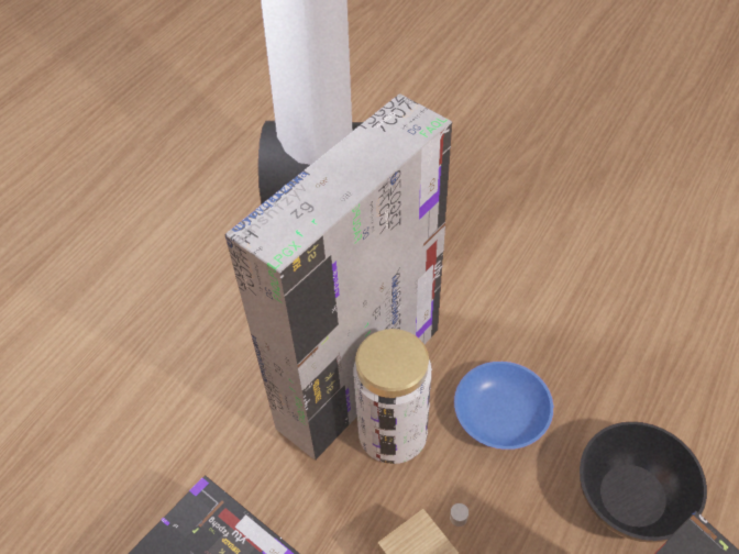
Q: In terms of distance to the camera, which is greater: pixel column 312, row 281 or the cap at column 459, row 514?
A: The cap at column 459, row 514
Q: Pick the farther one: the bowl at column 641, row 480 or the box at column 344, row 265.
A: The bowl
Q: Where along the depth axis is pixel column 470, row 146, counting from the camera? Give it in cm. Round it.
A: About 105 cm
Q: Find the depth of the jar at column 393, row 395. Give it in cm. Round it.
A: About 68 cm
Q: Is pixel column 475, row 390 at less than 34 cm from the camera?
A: Nope
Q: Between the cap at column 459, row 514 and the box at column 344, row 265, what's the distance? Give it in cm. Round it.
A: About 27 cm
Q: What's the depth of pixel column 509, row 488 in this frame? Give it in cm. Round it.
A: About 76 cm
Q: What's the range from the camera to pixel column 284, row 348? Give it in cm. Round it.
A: About 64 cm
